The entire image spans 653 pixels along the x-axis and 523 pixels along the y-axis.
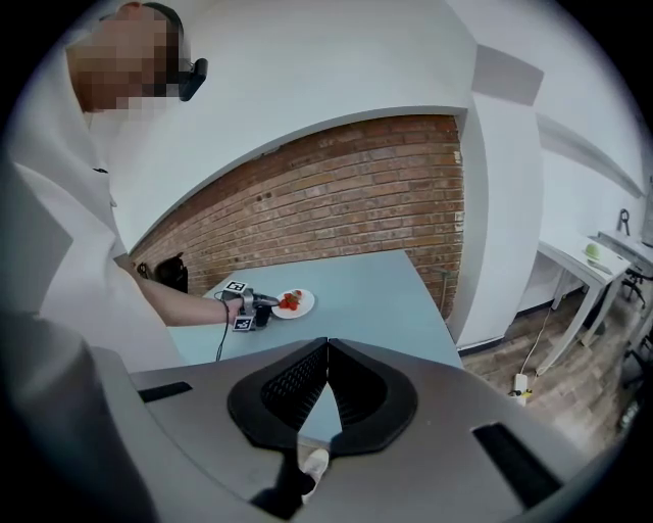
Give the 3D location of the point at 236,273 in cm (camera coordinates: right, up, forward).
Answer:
(-69.0, -7.3, 104.7)

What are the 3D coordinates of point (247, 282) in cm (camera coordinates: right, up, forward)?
(-48.2, -11.2, 84.8)

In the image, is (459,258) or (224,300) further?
(459,258)

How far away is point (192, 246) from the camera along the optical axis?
1.127 meters

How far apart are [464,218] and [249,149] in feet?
3.731

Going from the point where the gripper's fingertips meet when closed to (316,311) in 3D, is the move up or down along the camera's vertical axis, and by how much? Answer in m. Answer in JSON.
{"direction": "down", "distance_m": 0.108}

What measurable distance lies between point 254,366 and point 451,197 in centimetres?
94.0

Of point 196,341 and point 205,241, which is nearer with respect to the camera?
point 196,341

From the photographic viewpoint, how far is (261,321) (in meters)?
0.463

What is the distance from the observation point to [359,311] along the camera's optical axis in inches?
18.25

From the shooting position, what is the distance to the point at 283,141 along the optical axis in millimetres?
599

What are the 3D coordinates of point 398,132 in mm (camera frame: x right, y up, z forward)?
(321, 608, 553)

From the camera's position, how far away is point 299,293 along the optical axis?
0.582m

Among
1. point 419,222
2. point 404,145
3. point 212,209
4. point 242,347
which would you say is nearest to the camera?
point 242,347

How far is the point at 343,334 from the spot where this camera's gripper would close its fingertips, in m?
0.324

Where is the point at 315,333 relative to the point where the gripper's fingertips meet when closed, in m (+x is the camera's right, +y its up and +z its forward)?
(-0.031, -0.147, 0.312)

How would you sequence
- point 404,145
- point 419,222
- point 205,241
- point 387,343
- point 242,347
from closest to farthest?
1. point 387,343
2. point 242,347
3. point 404,145
4. point 419,222
5. point 205,241

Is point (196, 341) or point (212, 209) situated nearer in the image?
point (196, 341)

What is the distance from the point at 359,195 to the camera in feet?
2.375

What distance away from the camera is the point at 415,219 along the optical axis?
2.337ft

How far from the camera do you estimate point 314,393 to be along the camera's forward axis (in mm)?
88

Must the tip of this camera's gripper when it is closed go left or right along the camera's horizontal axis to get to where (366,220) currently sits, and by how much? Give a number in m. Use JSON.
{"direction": "right", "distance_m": 0.201}

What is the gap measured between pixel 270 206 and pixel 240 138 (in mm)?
402

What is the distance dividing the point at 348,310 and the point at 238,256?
949mm

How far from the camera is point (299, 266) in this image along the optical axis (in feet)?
2.902

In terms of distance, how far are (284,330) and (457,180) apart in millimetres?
1002

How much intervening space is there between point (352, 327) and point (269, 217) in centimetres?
76.8
